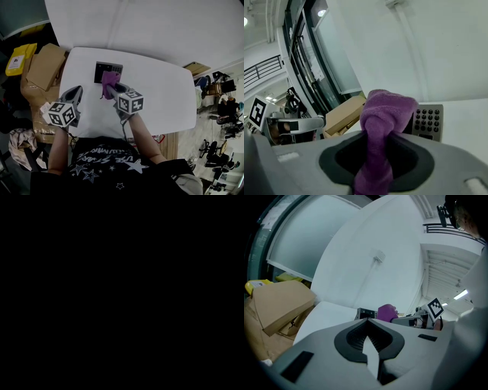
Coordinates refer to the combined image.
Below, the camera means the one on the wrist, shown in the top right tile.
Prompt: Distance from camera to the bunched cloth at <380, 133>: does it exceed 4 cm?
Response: yes

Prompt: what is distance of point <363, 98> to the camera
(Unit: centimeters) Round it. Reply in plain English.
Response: Around 54 cm.

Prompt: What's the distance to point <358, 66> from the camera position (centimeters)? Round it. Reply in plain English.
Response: Maybe 48 cm.

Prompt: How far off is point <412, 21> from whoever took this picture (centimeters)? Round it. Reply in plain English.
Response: The camera is 22 cm from point <412, 21>.

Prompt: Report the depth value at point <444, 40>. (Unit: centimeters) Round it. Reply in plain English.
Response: Roughly 18 cm from the viewpoint.

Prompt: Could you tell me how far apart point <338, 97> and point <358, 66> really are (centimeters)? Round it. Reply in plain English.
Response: Around 107 cm, point to point.

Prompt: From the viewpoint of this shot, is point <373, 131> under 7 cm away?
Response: no

